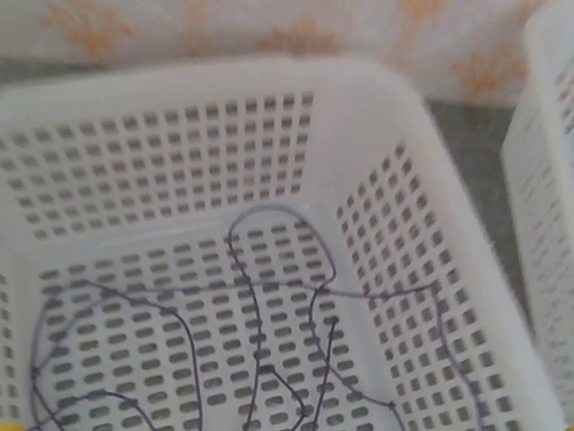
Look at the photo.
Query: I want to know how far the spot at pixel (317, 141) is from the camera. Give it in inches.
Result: About 12.3 inches.
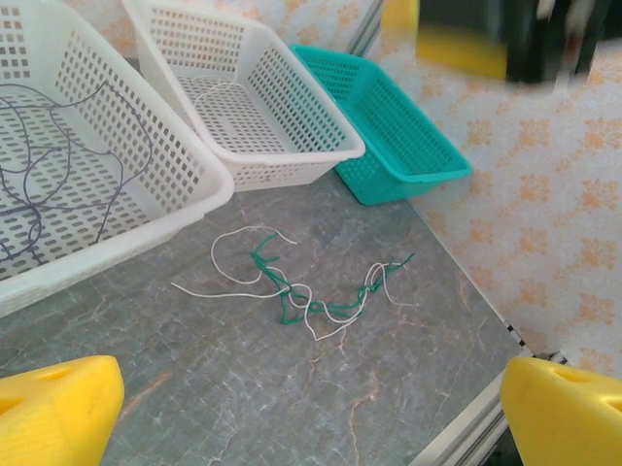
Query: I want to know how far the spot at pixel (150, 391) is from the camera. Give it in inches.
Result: About 13.2 inches.
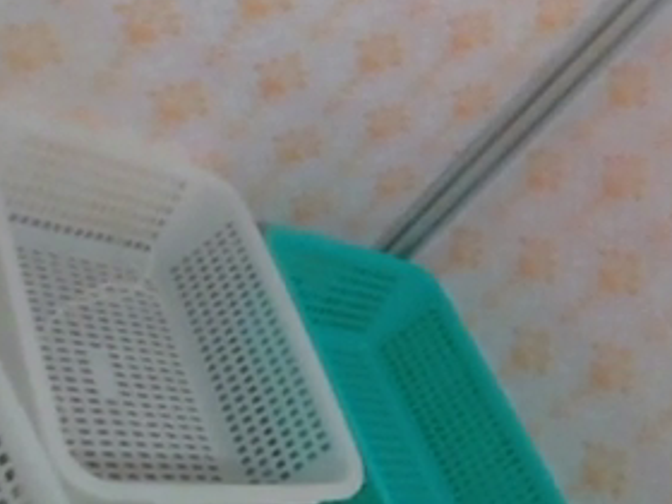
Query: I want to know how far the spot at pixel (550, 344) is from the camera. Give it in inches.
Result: About 37.1 inches.
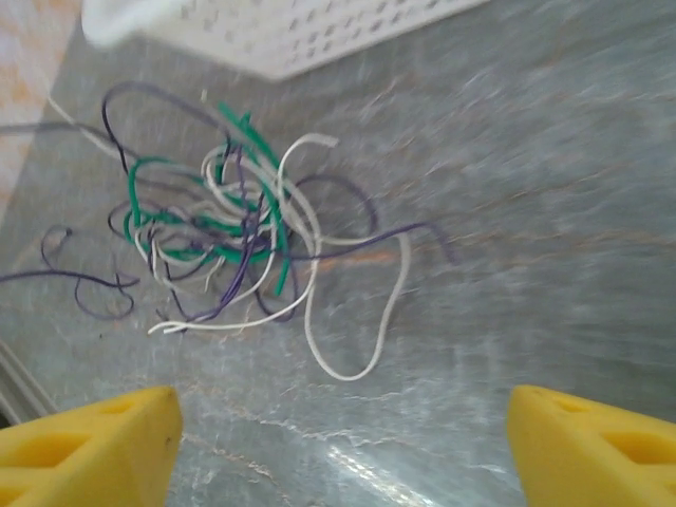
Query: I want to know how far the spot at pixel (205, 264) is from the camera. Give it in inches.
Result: About 10.9 inches.
